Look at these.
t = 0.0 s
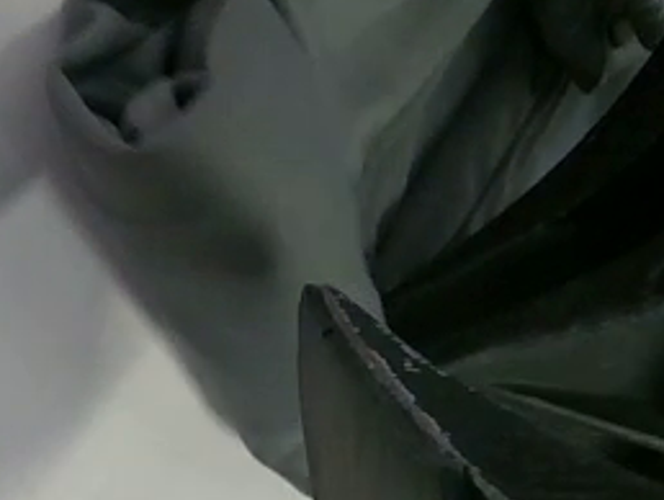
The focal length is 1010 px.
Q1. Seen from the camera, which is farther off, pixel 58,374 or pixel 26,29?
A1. Pixel 58,374.

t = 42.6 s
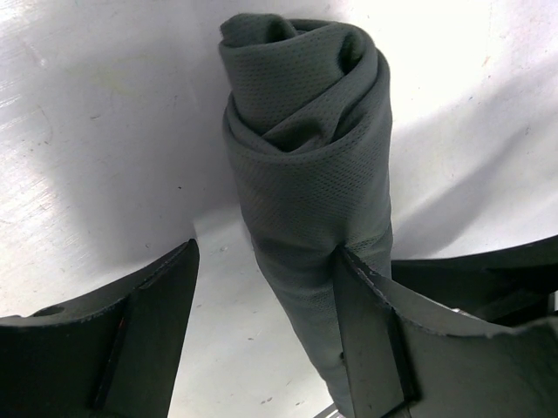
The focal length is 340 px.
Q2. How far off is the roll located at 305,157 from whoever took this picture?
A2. 111 mm.

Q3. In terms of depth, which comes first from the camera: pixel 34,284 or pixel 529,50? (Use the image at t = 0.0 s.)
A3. Pixel 34,284.

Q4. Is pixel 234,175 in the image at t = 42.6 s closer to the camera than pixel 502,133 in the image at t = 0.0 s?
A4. Yes.

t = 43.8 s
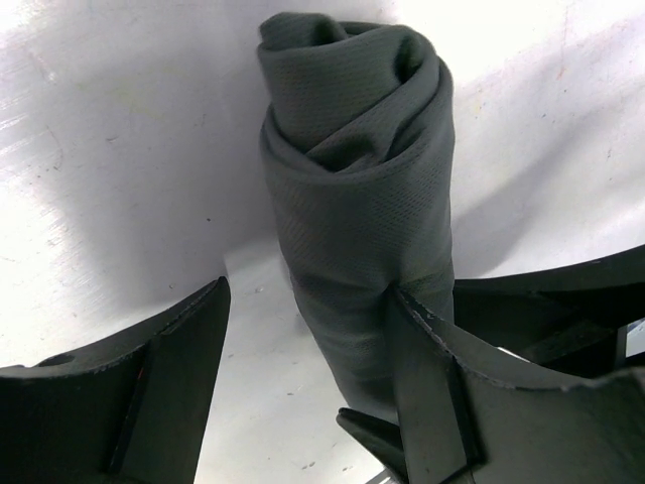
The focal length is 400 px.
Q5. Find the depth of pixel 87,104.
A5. 104 mm.

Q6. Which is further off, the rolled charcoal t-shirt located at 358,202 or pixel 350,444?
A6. Pixel 350,444.

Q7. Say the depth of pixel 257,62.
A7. 117 mm.

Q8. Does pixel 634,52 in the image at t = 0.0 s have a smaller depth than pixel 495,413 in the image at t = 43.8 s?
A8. No.

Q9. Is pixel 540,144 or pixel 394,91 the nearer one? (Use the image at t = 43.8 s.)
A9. Pixel 394,91.

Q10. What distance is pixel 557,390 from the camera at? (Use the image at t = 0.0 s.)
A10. 227 mm.

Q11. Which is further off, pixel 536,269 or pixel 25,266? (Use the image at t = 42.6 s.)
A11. Pixel 536,269.

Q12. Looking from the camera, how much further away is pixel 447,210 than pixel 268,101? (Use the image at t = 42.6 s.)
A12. 120 mm.

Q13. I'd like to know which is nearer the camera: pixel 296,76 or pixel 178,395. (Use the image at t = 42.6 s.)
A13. Pixel 296,76.

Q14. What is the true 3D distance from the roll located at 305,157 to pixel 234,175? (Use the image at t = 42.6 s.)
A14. 32 mm.

